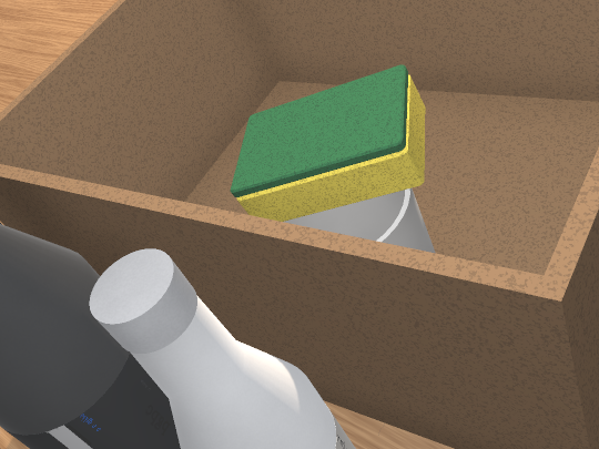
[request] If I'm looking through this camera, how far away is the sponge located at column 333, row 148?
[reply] 38 cm
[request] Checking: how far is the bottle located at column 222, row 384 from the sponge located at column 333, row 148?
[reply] 16 cm
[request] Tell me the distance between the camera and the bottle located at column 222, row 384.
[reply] 25 cm
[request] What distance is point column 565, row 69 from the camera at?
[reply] 53 cm
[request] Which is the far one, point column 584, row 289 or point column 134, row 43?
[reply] point column 134, row 43
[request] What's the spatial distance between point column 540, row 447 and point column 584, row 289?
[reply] 11 cm
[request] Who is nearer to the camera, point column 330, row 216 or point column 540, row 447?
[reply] point column 540, row 447
